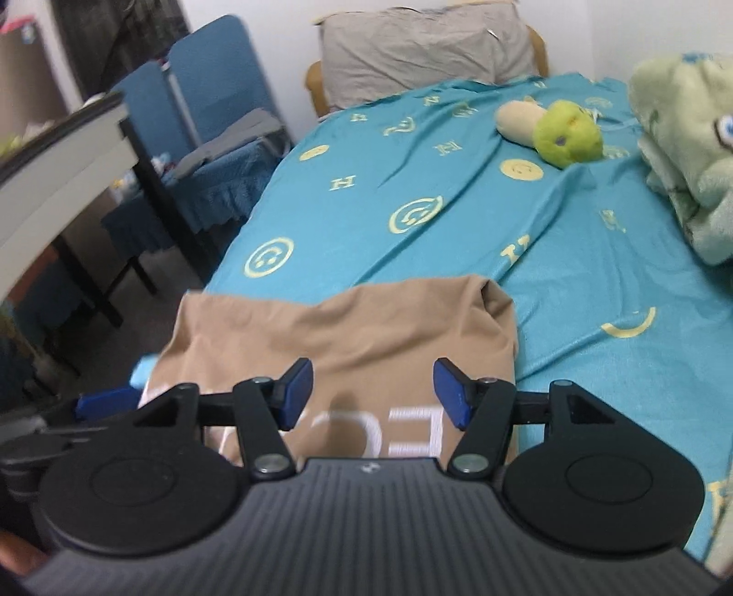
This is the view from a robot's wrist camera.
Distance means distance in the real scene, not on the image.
Operator: Distance of the point at (121, 379) relative to the point at (210, 168)? Round it. Say it as you would aloud.
Robot: eighty-three centimetres
Operator: What's the distance between the point at (396, 356) and the point at (251, 325)? Round it. Say it as you would aloud.
Robot: twelve centimetres
Operator: Quick one: depth of the point at (121, 379)? Round it. Say it as you would aloud.
Robot: ninety-eight centimetres
